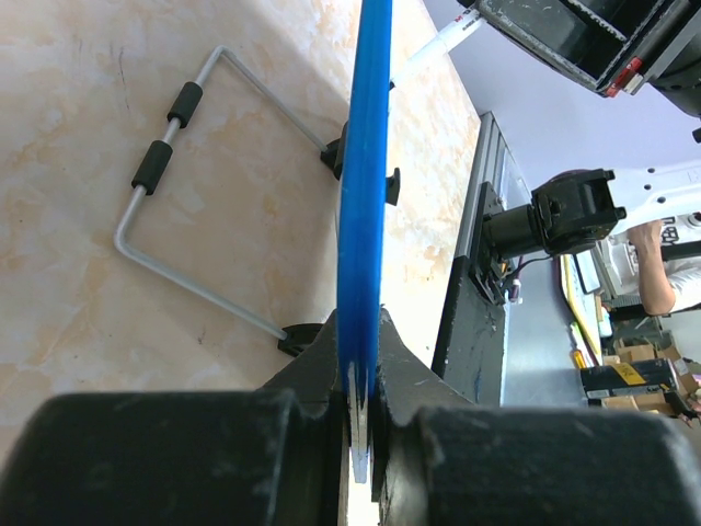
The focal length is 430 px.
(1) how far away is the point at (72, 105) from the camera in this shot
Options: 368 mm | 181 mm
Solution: 181 mm
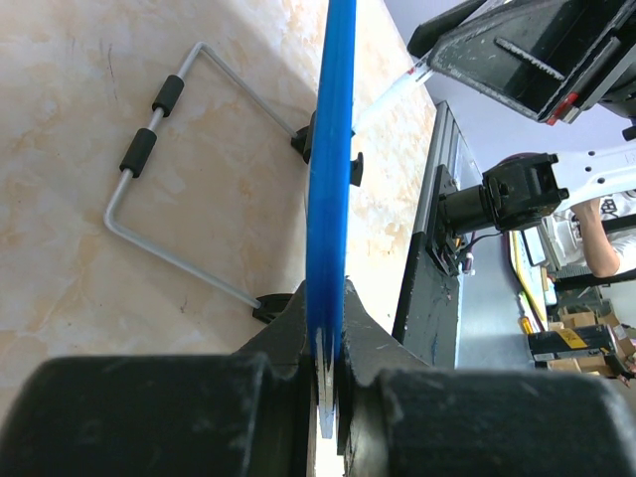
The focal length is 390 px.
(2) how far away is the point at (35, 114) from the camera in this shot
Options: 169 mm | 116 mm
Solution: 169 mm
